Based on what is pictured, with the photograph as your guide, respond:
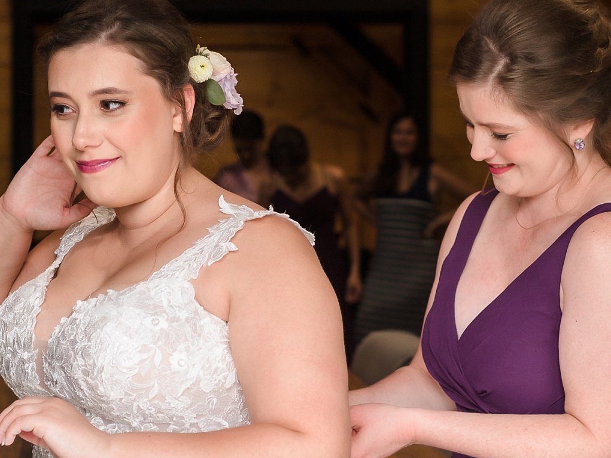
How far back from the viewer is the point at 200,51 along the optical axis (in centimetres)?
162

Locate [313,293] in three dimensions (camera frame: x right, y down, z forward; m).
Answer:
(0.01, 0.07, 1.46)

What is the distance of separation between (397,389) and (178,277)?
54 cm

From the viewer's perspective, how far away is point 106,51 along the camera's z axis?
1510mm

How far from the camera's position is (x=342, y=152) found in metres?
9.61

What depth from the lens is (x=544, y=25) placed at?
1671 mm

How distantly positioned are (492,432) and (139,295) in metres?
0.46

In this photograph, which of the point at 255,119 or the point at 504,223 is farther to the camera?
the point at 255,119

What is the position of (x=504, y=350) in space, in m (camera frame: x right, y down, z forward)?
(0.26, 0.16, 1.73)

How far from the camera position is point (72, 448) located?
4.56ft

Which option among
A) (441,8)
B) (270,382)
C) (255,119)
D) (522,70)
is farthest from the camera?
(441,8)

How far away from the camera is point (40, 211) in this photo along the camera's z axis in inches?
68.3

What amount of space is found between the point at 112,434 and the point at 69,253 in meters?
0.40

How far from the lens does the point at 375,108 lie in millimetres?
9519

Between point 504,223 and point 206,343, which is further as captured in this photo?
point 504,223

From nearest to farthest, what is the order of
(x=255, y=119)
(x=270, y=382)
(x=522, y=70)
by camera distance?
(x=270, y=382) < (x=522, y=70) < (x=255, y=119)

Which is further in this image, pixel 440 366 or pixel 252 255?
pixel 440 366

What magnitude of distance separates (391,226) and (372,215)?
48cm

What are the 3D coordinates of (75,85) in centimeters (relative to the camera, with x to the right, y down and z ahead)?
(-26, -16, 151)

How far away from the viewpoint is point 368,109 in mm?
9492

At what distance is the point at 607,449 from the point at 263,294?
0.48m

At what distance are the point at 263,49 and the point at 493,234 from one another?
7908mm

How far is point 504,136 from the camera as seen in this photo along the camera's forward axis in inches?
67.8
